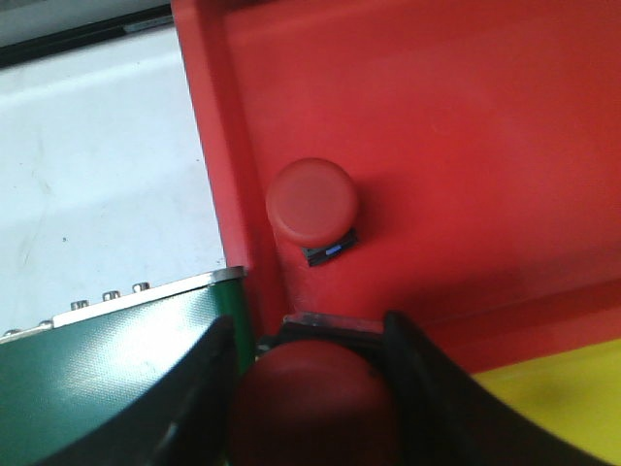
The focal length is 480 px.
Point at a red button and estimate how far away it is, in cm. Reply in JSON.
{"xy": [311, 194], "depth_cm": 19.7}
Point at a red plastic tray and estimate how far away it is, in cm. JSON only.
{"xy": [469, 116], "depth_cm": 28.0}
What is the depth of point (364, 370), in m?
0.101
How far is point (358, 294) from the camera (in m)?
0.262
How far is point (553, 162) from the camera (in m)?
0.271
